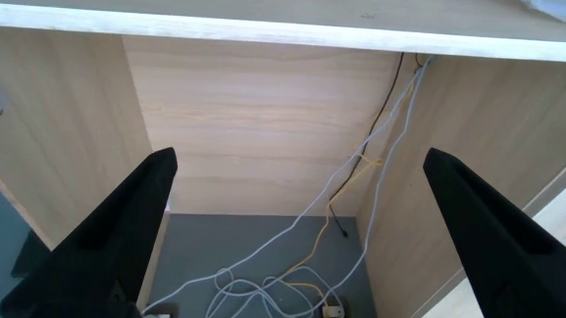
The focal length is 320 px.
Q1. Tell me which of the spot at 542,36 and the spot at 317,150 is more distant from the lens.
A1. the spot at 317,150

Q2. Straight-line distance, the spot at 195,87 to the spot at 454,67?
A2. 621 mm

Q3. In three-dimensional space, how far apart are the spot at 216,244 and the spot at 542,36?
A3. 1103 mm

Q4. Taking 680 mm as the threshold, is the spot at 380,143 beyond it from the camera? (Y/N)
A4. Y

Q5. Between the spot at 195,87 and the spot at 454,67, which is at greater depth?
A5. the spot at 195,87

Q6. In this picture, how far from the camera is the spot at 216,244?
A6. 1198 mm

